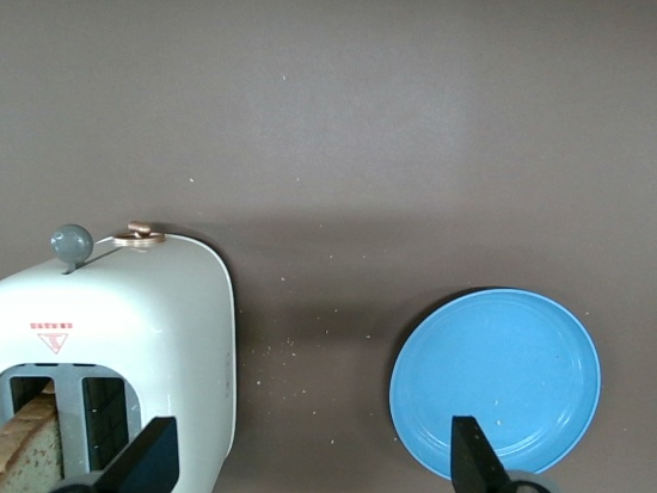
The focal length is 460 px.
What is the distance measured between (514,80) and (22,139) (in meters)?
0.431

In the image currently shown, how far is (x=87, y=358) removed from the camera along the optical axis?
0.270m

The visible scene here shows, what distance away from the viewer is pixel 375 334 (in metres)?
0.438

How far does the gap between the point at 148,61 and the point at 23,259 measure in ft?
0.694

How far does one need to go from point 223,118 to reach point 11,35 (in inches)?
7.32

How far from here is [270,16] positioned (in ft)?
1.283

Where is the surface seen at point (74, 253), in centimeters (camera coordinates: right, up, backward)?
(-15.0, -0.4, -27.8)

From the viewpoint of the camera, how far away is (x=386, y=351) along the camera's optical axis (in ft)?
1.446

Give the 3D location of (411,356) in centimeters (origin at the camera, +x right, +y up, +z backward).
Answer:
(7.8, -10.3, -43.0)

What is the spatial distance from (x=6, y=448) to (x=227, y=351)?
17.6 centimetres

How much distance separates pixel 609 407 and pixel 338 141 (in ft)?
1.235

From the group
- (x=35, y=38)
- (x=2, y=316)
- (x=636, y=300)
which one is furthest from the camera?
(x=636, y=300)

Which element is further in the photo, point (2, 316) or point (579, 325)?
point (579, 325)

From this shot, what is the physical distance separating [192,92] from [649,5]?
400mm

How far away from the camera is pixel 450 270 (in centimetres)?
42.7

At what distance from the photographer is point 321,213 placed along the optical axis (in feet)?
1.375

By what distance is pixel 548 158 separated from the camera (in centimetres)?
41.0

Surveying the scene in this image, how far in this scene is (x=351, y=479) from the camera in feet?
1.523

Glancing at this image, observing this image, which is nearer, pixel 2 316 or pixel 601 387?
pixel 2 316

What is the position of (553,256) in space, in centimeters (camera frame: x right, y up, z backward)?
(21.1, -0.9, -42.5)

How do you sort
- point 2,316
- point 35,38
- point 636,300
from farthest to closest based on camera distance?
point 636,300 → point 35,38 → point 2,316

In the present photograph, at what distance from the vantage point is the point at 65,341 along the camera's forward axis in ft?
0.878

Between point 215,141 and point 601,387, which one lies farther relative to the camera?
point 601,387
